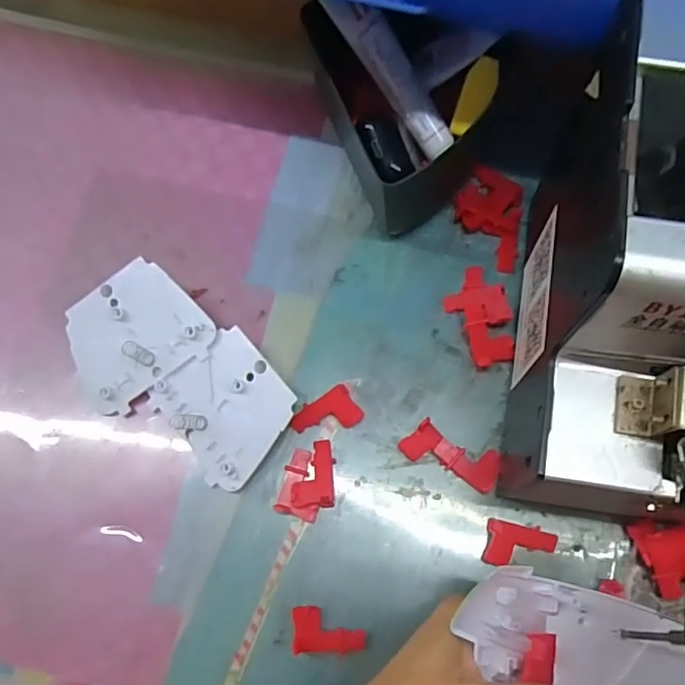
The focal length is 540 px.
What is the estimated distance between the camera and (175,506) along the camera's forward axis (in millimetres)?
298

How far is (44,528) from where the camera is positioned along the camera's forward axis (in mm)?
303

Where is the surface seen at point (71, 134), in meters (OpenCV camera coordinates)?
(-0.171, -0.127, 0.389)

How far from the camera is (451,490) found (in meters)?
0.290

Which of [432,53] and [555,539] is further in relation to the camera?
[432,53]

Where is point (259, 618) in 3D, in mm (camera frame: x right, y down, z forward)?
(-44, 147, 270)

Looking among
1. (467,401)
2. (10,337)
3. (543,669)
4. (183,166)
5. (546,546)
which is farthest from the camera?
(183,166)

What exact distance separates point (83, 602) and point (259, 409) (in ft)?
0.464

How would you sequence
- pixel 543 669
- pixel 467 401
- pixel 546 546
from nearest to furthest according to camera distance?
pixel 543 669 < pixel 546 546 < pixel 467 401

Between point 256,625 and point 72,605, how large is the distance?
102 millimetres

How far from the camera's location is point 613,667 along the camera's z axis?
0.200 m

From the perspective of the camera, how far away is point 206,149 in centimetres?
37.7

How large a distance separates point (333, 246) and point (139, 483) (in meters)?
0.180

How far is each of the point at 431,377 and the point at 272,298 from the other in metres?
0.107

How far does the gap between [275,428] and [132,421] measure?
88 millimetres

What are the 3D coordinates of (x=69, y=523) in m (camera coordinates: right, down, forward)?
(-0.153, 0.104, 0.302)

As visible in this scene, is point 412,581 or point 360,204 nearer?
point 412,581

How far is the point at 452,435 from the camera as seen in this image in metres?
0.300

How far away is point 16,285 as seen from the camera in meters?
0.348

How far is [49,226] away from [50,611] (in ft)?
0.753

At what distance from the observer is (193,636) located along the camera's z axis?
0.270m

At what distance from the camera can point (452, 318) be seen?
1.068ft
